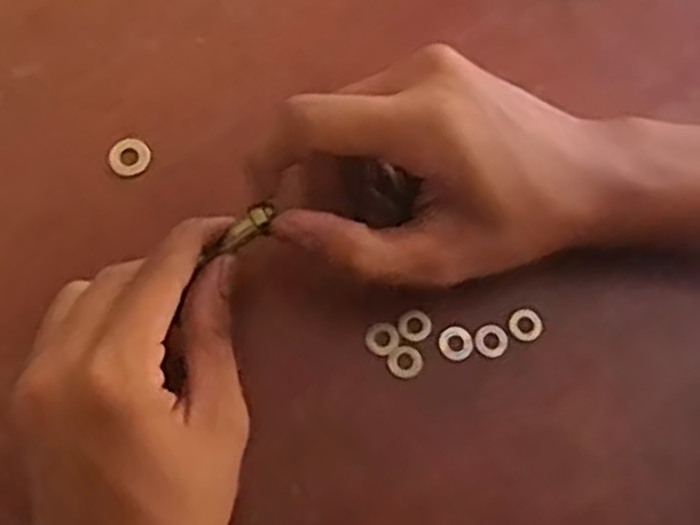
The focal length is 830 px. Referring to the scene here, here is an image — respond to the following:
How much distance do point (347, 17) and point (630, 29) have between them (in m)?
0.129

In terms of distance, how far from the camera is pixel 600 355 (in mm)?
340

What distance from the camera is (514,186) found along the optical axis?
29.4 cm

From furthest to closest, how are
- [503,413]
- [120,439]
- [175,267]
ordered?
[503,413]
[175,267]
[120,439]

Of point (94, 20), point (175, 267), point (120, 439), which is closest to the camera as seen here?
point (120, 439)

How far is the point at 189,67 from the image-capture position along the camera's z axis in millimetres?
367

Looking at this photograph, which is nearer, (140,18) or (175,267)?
(175,267)

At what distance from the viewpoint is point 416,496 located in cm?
32.1

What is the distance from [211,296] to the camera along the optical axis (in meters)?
0.305

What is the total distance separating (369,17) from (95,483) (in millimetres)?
228

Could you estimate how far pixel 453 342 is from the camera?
0.338m

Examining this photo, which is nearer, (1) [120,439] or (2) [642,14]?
(1) [120,439]

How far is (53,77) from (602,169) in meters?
0.235

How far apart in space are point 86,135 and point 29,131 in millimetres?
25

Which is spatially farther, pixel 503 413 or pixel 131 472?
pixel 503 413

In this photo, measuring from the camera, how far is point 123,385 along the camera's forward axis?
0.838 ft

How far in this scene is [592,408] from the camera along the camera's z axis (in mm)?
335

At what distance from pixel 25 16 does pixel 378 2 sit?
15.9 centimetres

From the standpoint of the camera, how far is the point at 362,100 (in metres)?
0.275

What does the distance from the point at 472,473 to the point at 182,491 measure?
115mm

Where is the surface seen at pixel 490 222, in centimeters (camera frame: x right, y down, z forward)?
(4.9, -1.4, 29.4)

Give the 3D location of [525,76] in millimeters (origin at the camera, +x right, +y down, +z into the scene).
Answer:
(77, -82, 368)

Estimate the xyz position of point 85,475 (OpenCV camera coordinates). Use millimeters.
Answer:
(-83, 66, 259)
